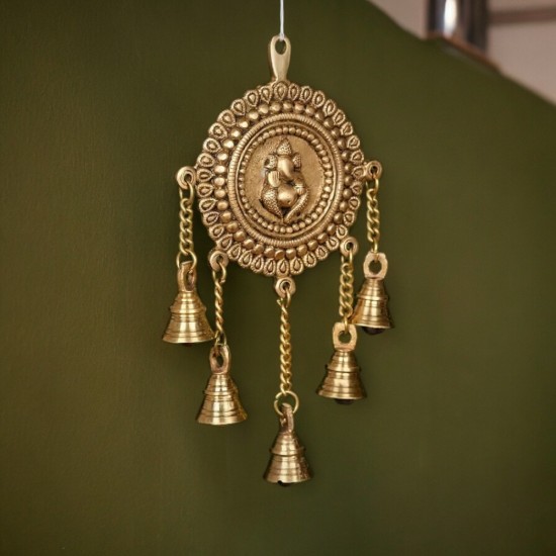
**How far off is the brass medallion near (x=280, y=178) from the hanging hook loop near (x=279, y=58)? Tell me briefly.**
77 mm

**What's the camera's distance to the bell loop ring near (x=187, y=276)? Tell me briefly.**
About 655 mm from the camera.

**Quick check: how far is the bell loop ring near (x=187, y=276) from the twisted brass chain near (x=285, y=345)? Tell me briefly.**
About 94 mm apart.

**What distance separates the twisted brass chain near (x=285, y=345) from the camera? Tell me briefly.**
The twisted brass chain near (x=285, y=345) sits about 710 mm away.

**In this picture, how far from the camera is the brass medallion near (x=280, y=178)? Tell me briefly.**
Looks like 677 mm.

